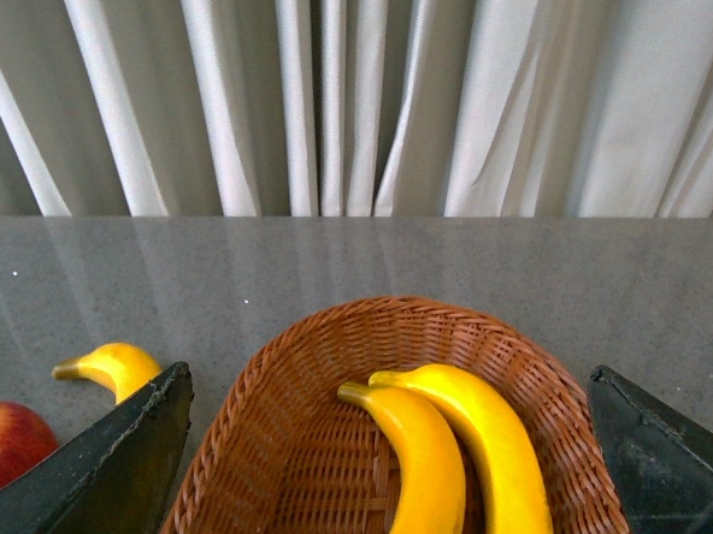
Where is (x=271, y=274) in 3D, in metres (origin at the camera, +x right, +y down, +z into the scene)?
(-0.098, 0.009, 0.555)

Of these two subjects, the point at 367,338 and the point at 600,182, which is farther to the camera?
the point at 600,182

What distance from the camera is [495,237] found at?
2.066ft

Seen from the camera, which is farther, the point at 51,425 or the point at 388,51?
the point at 388,51

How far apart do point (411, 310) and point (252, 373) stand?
0.137 meters

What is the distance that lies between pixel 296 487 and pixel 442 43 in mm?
486

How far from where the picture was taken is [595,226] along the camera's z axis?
2.151 ft

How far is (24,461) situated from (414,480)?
0.231m

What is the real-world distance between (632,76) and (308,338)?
48.6 centimetres

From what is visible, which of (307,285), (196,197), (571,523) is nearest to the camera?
(571,523)

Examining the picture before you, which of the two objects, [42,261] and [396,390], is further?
[42,261]

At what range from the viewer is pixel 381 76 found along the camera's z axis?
22.03 inches

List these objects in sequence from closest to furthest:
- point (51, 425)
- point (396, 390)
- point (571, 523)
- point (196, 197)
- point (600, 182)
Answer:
point (571, 523), point (396, 390), point (51, 425), point (600, 182), point (196, 197)

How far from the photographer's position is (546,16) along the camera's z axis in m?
0.502

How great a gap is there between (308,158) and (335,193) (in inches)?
2.34

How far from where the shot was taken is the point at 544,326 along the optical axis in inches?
18.71

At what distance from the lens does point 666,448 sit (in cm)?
7.8

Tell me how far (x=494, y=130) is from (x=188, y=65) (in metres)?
0.388

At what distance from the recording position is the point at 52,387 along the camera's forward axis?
1.325ft

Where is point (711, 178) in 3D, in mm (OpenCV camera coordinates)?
(458, -114, 620)

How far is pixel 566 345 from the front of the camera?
451 mm

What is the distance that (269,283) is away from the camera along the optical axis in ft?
1.773

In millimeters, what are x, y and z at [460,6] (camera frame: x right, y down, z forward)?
(115, -288, 531)
